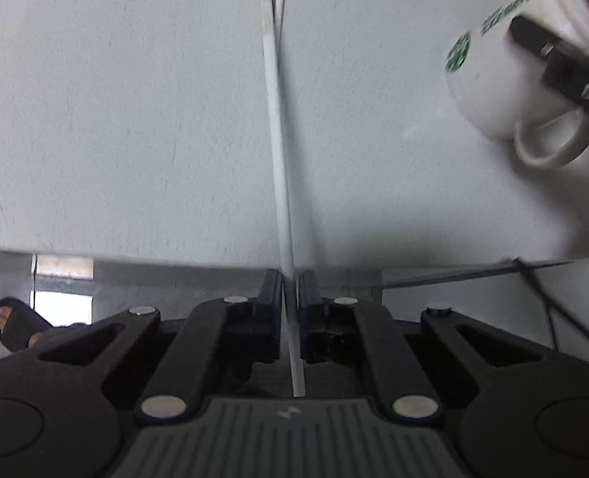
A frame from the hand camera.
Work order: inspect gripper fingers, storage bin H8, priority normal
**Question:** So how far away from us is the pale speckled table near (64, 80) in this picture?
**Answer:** Approximately 20.0 centimetres

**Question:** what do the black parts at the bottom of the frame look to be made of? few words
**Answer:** Black plastic, by the look of it

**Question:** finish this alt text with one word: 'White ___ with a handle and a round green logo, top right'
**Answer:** Mug

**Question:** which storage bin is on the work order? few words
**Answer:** Bin H8

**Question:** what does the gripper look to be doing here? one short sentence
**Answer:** It seems to be gripping or picking up a thin white stick.

